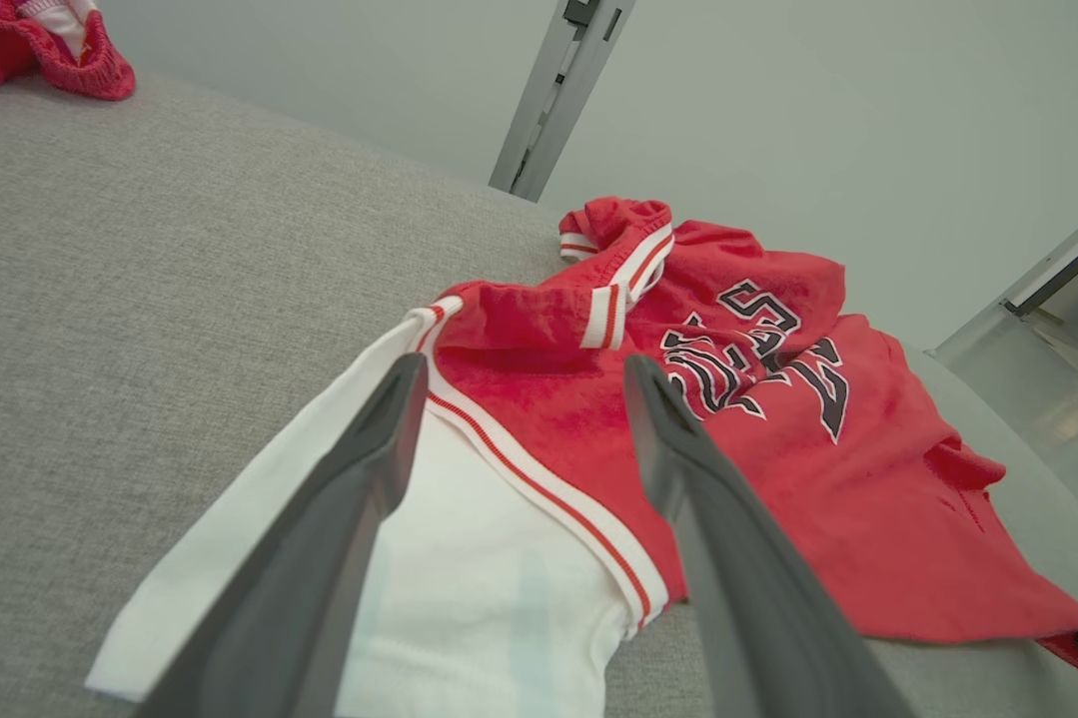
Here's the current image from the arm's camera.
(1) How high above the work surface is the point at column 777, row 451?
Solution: It's 1.9 centimeters up.
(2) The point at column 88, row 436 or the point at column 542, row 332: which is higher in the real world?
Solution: It's the point at column 542, row 332.
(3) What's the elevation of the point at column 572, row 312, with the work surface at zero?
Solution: Its height is 5.0 centimeters.
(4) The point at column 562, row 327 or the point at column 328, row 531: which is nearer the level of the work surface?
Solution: The point at column 562, row 327 is lower.
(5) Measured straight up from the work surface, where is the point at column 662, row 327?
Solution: Its height is 1.5 centimeters.
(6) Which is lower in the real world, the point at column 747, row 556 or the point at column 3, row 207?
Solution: It's the point at column 3, row 207.
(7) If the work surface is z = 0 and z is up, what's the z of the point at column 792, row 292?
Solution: Its height is 4.9 centimeters.
